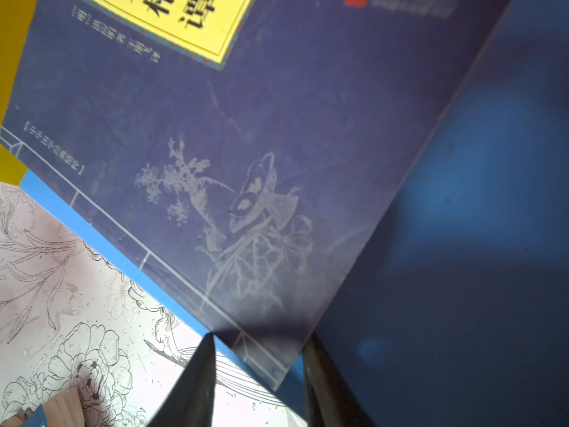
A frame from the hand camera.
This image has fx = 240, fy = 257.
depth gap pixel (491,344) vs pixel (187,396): 3.3 cm.
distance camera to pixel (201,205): 9.2 cm.
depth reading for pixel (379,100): 8.0 cm.
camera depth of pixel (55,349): 25.5 cm.
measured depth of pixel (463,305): 9.9 cm.
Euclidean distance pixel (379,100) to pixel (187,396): 9.8 cm.
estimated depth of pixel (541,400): 9.1 cm.
